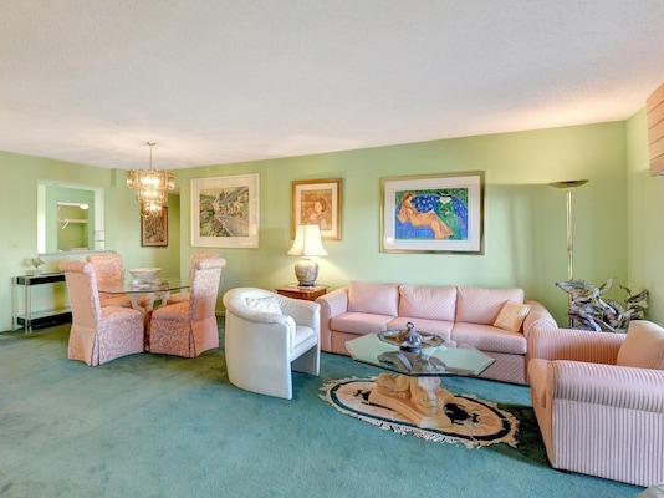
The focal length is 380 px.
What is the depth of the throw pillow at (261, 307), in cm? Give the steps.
Edge pixels: (246, 301), (280, 307)
Physical span ≈ 34.0 cm
Apparent span = √((280 - 246)² + (307 - 301)²) = 35 px
Distance from the camera = focal length · physical span / apparent span = 380 · 34.0 / 35 = 369.1 cm
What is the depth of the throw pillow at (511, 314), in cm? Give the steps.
Edge pixels: (519, 302), (505, 330)
Physical span ≈ 29.7 cm
Apparent span = √((519 - 505)² + (330 - 302)²) = 31 px
Distance from the camera = focal length · physical span / apparent span = 380 · 29.7 / 31 = 364.1 cm
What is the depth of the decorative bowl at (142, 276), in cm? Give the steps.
Edge pixels: (129, 273), (160, 270)
Physical span ≈ 36.5 cm
Apparent span = √((160 - 129)² + (273 - 270)²) = 31 px
Distance from the camera = focal length · physical span / apparent span = 380 · 36.5 / 31 = 447.4 cm
